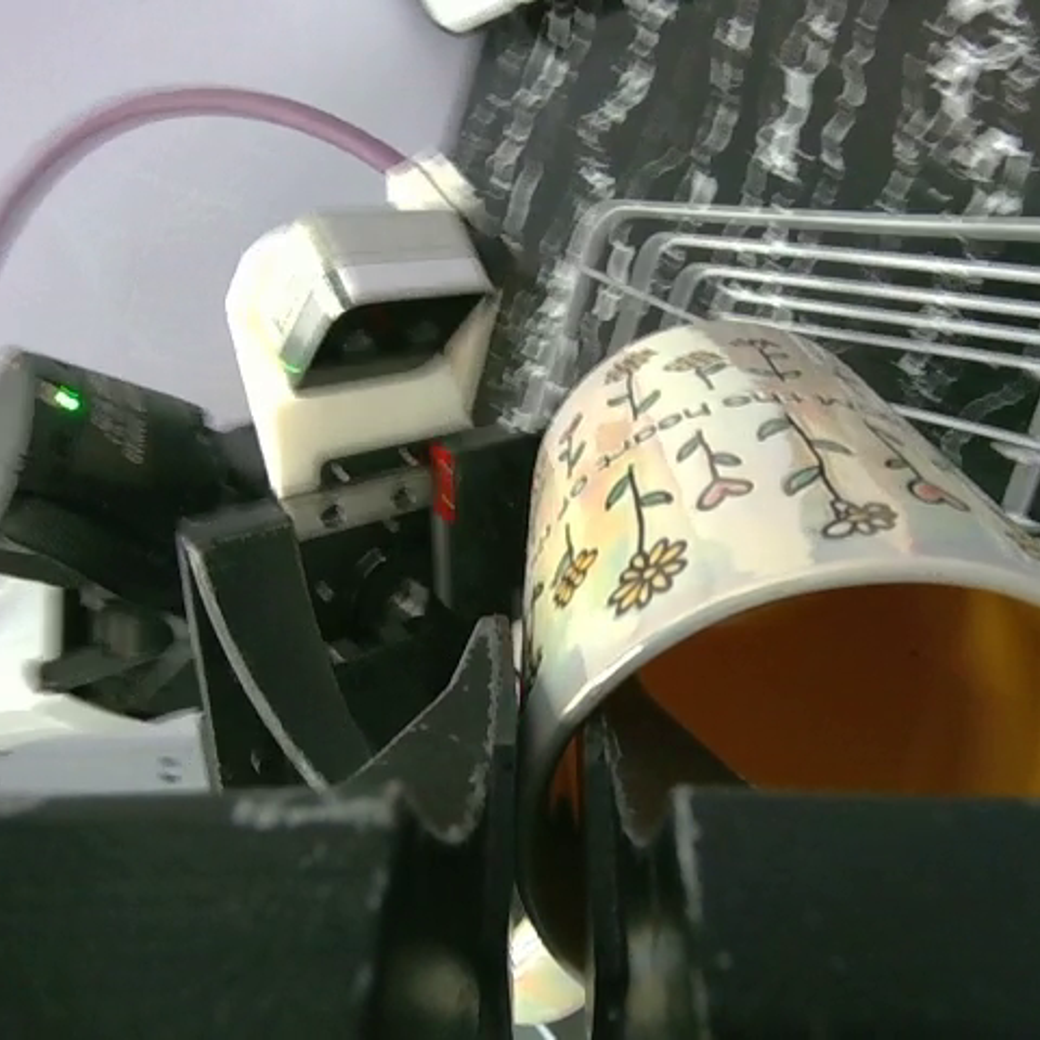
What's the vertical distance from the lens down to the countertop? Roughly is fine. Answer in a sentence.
It's 0.38 m up.
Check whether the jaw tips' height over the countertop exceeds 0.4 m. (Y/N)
N
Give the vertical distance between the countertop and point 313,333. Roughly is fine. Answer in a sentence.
It's 0.31 m up.
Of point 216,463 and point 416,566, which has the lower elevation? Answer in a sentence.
Point 416,566 is lower.
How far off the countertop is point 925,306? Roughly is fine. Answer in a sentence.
Its height is 0.00 m.
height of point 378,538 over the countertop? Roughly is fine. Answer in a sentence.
It's 0.27 m up.
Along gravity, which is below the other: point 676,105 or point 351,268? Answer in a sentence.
Point 676,105 is lower.
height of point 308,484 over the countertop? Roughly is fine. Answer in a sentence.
It's 0.29 m up.
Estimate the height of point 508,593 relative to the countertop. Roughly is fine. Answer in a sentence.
It's 0.23 m up.
